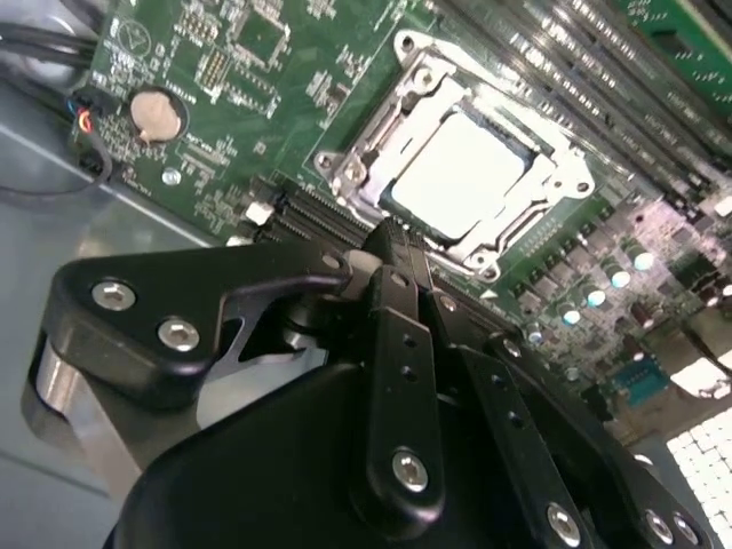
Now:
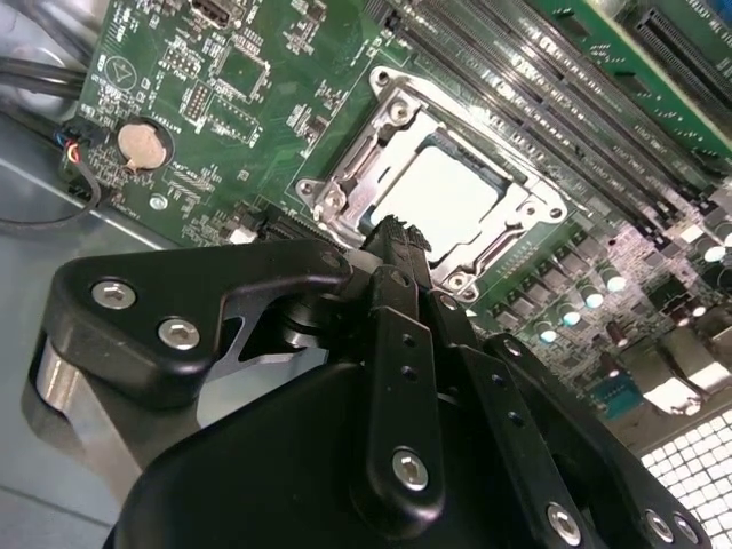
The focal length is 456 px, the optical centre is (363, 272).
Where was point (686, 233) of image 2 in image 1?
[720, 206]
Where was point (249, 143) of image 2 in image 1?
[267, 114]
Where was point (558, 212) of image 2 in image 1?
[585, 186]
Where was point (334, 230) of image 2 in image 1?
[353, 206]
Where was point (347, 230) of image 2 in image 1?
[366, 205]
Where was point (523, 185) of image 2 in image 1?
[550, 157]
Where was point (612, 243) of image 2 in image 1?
[640, 219]
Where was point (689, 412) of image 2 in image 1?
[717, 395]
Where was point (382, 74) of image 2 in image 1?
[407, 39]
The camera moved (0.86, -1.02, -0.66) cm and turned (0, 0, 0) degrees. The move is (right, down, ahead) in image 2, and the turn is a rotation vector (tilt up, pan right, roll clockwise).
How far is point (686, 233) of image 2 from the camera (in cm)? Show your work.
Match in image 1: (720, 206)
Lens distortion: small
Corrected for the turn = (720, 206) rotated by (0, 0, 0) degrees = (720, 206)
Parallax in x = 720 - 686 = 34 px
Pixels from centre = 720 - 363 = 357 px
Depth = (focal length × move right - pixels from centre × move ahead) / parallax = (456 × 0.86 - 357 × (-0.66)) / 34 = (392.16 - (-235.62)) / 34 = 627.78 / 34 = 18.5 cm
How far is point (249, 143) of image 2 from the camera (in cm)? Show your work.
Match in image 1: (267, 114)
Lens distortion: small
Corrected for the turn = (267, 114) rotated by (0, 0, 0) degrees = (267, 114)
Parallax in y = 114 - 143 = -29 px
Pixels from centre = 114 - 272 = -158 px
Depth = (focal length × move down - pixels from centre × move ahead) / parallax = (456 × (-1.02) - (-158) × (-0.66)) / (-29) = (-465.12 - 104.28) / (-29) = -569.4 / (-29) = 19.6 cm
